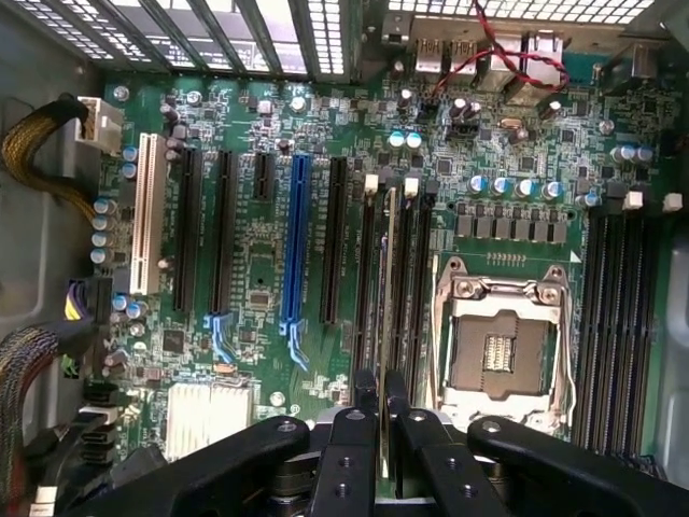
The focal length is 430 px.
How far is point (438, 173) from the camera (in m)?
0.234
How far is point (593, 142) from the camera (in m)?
0.232
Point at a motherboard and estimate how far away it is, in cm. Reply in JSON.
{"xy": [291, 282], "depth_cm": 23.0}
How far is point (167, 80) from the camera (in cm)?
23.6
